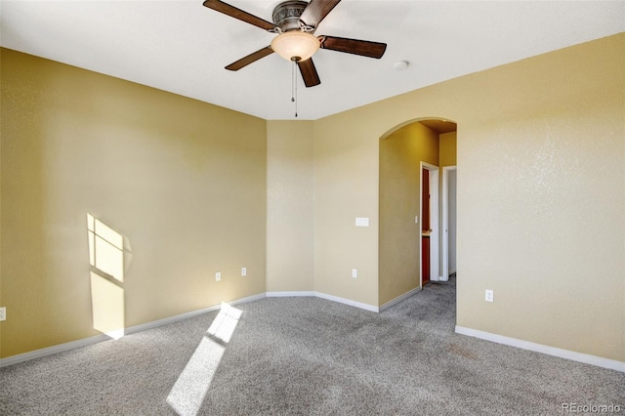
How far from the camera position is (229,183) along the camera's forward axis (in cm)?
410

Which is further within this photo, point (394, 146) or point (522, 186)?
point (394, 146)

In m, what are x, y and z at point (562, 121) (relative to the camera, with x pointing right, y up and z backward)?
(2.22, 0.77, -2.63)

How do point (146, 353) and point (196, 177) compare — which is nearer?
point (146, 353)

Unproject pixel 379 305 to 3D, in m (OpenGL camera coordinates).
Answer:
(0.88, -1.27, -3.88)

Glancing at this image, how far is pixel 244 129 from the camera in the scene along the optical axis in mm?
4309

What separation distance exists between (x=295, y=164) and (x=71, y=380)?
3.45m

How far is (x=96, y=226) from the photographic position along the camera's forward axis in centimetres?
300

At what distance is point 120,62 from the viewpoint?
282 cm

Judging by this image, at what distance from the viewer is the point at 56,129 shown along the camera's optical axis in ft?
9.13

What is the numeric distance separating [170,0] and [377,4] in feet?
4.58

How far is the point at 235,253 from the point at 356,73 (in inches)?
109

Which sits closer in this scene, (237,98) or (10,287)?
(10,287)

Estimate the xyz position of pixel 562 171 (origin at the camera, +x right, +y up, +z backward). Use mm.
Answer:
(2216, 324, -2625)

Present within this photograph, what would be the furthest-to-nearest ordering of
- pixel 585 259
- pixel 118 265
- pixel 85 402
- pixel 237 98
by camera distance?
1. pixel 237 98
2. pixel 118 265
3. pixel 585 259
4. pixel 85 402

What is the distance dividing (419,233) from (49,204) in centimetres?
477

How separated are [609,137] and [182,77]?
3.96 m

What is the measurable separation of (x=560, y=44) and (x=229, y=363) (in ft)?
13.0

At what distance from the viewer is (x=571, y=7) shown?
2061 mm

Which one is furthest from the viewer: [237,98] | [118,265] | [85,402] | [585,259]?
[237,98]

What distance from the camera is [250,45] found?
8.35 ft

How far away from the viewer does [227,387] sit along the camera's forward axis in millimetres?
2236

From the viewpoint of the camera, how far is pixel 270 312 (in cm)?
387
